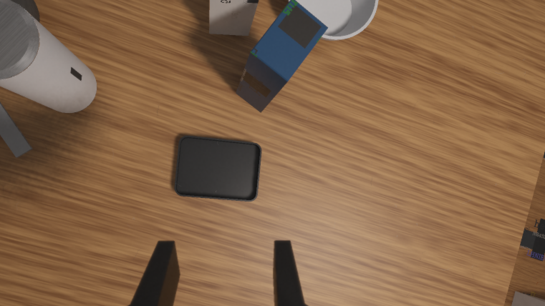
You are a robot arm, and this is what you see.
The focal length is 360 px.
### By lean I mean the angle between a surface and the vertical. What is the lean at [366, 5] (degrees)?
About 20 degrees

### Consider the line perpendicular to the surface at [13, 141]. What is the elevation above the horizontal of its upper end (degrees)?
About 90 degrees

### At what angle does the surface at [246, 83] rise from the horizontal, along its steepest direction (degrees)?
About 90 degrees

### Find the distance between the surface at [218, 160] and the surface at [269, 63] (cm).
About 15 cm

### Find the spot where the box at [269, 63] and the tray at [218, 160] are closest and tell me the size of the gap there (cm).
About 3 cm

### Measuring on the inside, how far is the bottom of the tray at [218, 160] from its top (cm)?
About 1 cm

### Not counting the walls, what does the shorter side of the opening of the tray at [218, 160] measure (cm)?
About 6 cm

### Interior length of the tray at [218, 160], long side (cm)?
About 8 cm

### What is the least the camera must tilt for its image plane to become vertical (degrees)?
About 79 degrees

